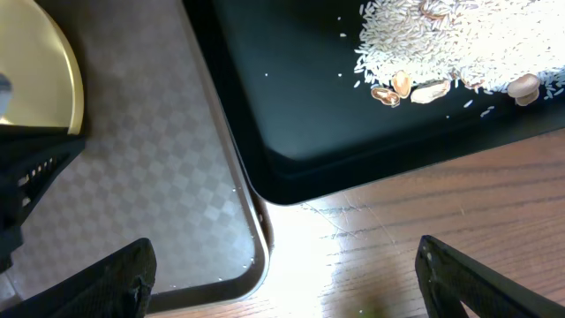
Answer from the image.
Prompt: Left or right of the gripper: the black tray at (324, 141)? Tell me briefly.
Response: Confirmed: right.

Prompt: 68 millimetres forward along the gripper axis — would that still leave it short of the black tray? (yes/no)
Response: Yes.

